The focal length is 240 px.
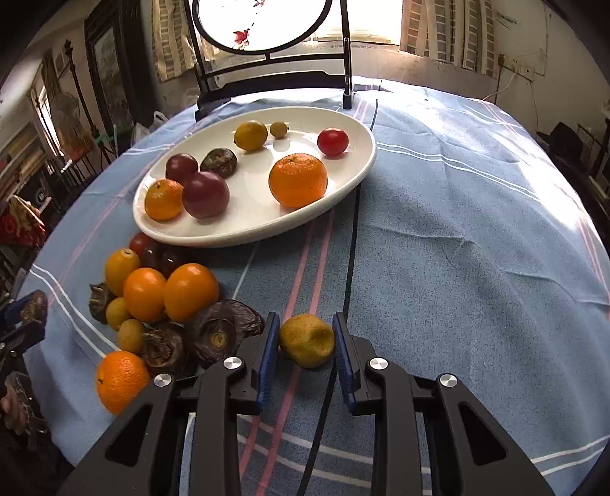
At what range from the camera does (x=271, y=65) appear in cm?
90.2

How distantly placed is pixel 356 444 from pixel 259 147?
295 millimetres

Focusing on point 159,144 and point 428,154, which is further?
point 159,144

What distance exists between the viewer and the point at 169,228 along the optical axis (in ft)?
0.612

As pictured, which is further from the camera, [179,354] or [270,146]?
[270,146]

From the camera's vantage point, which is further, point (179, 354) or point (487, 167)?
point (487, 167)

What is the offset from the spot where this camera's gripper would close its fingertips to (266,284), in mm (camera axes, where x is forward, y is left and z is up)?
(25, 28, 20)

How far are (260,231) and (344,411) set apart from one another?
0.112 meters

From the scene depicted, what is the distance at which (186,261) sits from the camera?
149 mm

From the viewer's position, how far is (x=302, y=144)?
0.260 meters

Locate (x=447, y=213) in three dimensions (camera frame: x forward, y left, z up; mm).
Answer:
(173, -120, 39)

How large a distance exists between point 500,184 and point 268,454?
33.7 centimetres

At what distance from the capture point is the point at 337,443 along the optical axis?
0.294 ft

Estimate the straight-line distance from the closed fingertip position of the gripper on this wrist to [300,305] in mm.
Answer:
16

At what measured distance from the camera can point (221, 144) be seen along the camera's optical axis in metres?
0.284

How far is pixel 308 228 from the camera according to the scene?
18.2 cm

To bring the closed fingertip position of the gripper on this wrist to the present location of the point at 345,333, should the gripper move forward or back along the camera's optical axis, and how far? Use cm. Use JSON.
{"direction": "back", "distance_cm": 2.7}

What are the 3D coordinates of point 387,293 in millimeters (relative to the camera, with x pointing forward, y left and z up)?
(140, -51, -21)

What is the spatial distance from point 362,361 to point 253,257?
0.371ft

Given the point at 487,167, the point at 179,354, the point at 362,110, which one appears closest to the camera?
the point at 179,354

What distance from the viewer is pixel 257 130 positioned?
240 millimetres

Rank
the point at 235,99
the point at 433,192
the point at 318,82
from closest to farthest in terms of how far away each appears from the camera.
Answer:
the point at 433,192 < the point at 318,82 < the point at 235,99

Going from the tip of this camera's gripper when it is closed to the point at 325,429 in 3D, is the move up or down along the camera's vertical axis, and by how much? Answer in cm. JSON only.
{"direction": "down", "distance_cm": 4.8}

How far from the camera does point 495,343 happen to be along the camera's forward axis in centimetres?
10.6

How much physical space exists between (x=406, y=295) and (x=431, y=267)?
0.031 m

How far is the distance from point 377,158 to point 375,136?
0.237 ft

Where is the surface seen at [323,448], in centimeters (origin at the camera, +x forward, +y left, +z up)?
(8.8, -0.8, -9.3)
